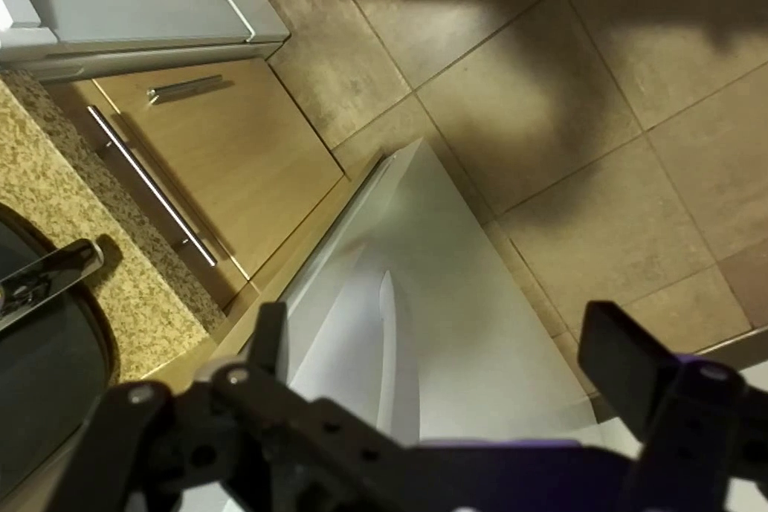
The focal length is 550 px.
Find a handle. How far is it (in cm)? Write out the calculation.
Pixel: (116, 142)
Edges: (87, 106), (214, 266)
Size in the image = sqrt((214 - 87)^2 + (266 - 106)^2) = 204 px
Actual size: about 21.7 cm
Depth = focal length * actual size / size in the image = 550 * 21.7 / 204 = 58.5 cm
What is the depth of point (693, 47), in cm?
105.8
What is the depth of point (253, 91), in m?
1.051
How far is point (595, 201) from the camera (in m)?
1.198
